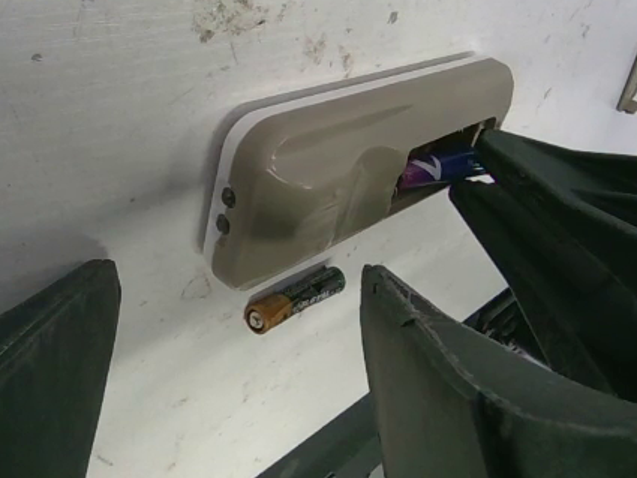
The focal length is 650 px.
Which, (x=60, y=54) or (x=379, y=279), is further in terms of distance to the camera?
(x=379, y=279)

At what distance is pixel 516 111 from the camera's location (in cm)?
31.0

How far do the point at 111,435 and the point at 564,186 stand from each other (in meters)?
0.151

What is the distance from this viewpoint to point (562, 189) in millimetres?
190

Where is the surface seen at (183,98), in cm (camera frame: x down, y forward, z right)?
(-3.1, 13.8, -2.9)

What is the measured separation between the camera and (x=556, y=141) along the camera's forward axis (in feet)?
1.295

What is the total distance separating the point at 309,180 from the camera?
158 mm

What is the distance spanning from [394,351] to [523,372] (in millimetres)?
27

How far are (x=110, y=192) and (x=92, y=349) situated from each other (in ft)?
0.112

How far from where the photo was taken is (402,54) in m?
0.200

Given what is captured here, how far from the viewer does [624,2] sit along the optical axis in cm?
34.4

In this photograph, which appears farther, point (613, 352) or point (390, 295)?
point (613, 352)

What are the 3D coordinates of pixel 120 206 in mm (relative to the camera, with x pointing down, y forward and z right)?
(-7, 142, -44)

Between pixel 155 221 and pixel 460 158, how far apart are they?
0.108m

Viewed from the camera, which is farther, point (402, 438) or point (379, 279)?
point (379, 279)

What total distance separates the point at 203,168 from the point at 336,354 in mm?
167

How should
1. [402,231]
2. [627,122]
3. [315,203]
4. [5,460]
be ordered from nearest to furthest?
[5,460] < [315,203] < [402,231] < [627,122]

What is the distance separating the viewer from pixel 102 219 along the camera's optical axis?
139 millimetres

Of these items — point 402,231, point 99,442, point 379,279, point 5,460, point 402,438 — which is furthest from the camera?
point 402,231

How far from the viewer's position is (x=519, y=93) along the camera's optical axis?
11.76 inches

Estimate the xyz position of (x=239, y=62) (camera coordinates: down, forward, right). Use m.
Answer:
(-0.040, 0.145, -0.018)

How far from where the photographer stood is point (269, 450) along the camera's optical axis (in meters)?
0.304

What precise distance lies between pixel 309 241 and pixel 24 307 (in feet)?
0.271
